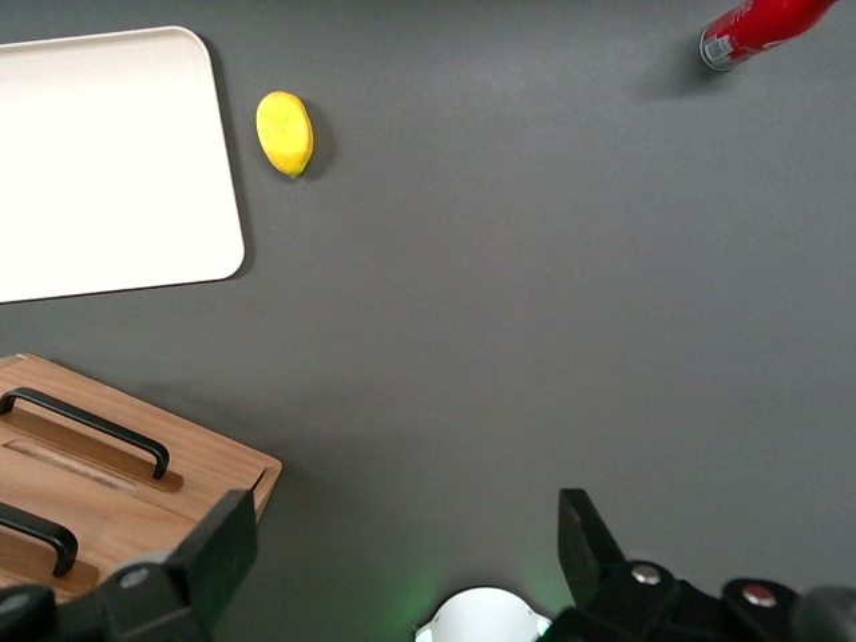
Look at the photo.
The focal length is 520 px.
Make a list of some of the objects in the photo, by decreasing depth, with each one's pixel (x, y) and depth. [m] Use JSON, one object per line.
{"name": "white tray", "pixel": [115, 174], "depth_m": 0.572}
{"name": "yellow lemon", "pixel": [284, 127], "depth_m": 0.534}
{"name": "wooden drawer box", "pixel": [129, 476], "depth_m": 0.504}
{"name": "red bottle", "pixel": [755, 27], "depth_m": 0.464}

